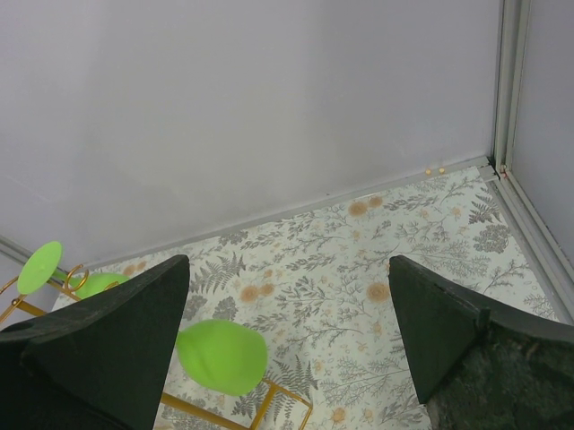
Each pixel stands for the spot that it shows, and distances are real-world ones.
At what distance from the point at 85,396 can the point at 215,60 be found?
581mm

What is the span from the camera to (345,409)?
1.739 ft

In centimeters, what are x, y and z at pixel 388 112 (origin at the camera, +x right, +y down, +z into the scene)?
(18.4, -19.9, 65.3)

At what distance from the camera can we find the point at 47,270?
1.448 feet

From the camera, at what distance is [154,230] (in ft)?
2.951

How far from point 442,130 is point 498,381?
2.300ft

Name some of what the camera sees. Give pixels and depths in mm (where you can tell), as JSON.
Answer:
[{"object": "green glass bowl", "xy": [221, 356]}, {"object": "rack", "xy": [262, 409], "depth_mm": 528}]

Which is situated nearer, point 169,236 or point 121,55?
point 121,55

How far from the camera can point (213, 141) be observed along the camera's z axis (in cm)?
69.3

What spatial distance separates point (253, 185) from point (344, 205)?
0.208m

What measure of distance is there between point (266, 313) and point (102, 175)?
457mm

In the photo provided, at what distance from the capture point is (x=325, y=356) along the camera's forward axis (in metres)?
0.592

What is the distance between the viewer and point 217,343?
380mm

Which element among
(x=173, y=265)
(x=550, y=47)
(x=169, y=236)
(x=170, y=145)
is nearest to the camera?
(x=173, y=265)

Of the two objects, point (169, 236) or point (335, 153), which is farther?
point (169, 236)

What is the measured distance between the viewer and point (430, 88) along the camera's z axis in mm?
619

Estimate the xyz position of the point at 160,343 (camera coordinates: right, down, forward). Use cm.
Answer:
(-4.3, 4.2, 11.6)

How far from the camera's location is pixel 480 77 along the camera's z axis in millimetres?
606
